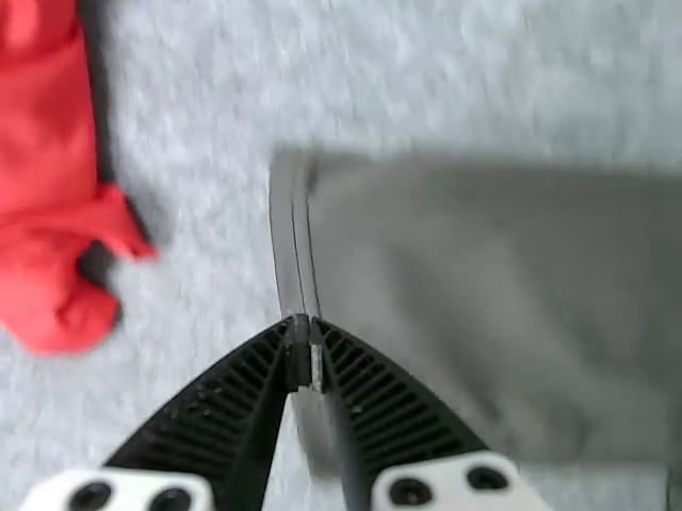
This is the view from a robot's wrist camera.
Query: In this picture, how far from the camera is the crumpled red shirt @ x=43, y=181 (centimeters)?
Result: About 17.7 cm from the camera.
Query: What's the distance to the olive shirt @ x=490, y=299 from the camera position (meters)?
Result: About 0.222 m.
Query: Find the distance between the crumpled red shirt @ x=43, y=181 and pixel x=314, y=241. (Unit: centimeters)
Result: Roughly 10.8 cm in a straight line.
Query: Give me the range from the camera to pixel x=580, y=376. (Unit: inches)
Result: About 9.1 in.
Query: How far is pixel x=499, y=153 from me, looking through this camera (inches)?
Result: I'd estimate 8.0 in.
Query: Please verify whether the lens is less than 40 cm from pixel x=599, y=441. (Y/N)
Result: Y.
